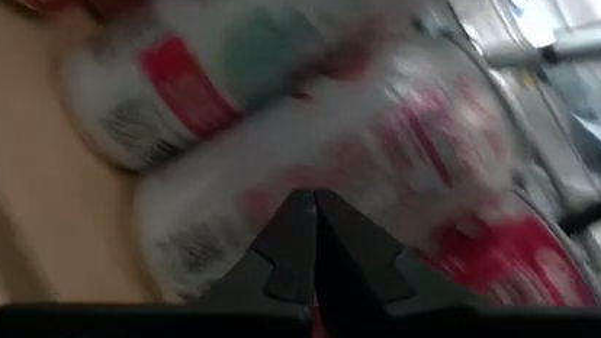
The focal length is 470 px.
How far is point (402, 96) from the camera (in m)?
0.132
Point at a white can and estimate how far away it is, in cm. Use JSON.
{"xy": [389, 135], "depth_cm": 13.1}
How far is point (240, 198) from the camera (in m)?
0.139
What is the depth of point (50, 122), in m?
0.147
